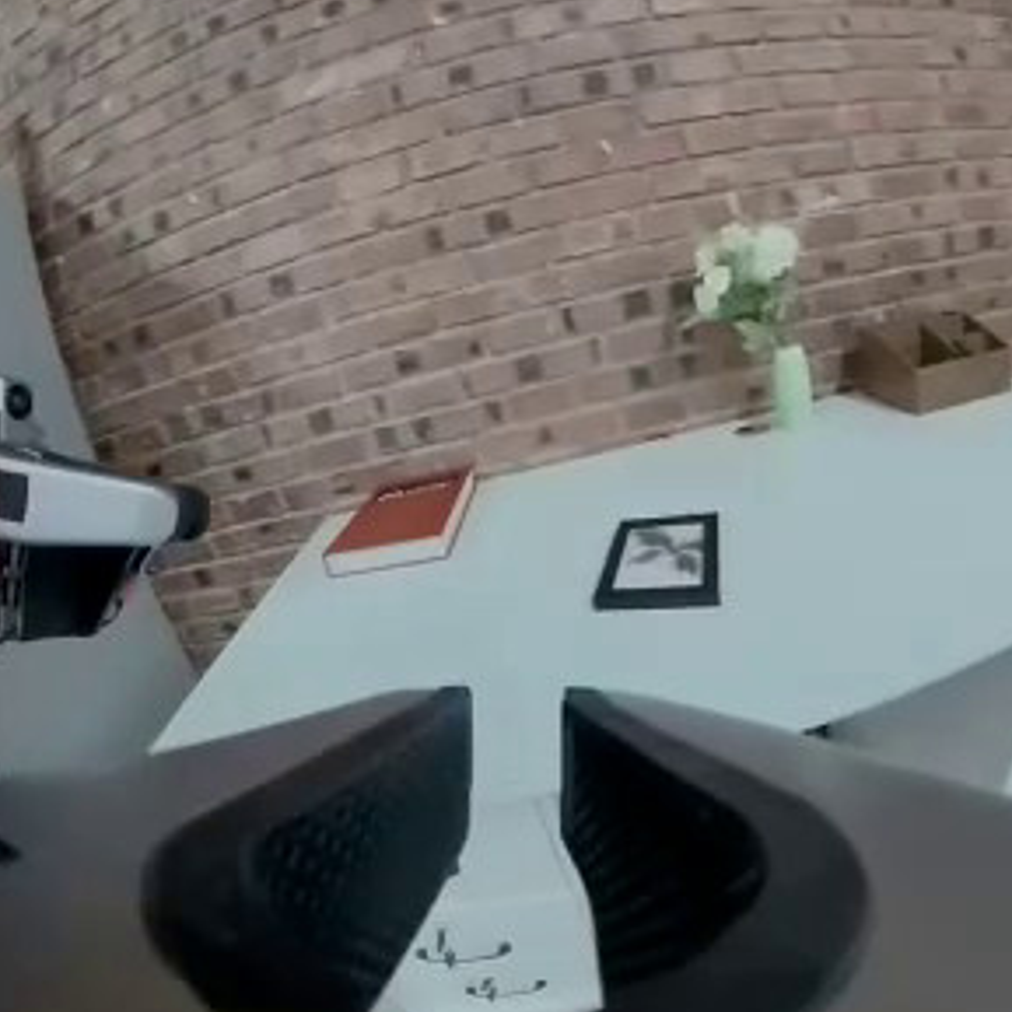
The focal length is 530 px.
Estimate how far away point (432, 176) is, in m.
0.77
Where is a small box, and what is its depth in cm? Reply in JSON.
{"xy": [936, 362], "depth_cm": 72.0}
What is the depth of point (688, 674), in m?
0.37
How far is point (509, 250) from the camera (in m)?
0.80
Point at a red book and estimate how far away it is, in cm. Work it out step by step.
Pixel: (400, 520)
Edges: (333, 539), (466, 510)
Apparent span = √((466 − 333)² + (539 − 510)²) = 136 px
Physical span ≈ 19.3 cm
Distance = focal length × physical span ÷ apparent span = 530 × 19.3 ÷ 136 = 75.2 cm
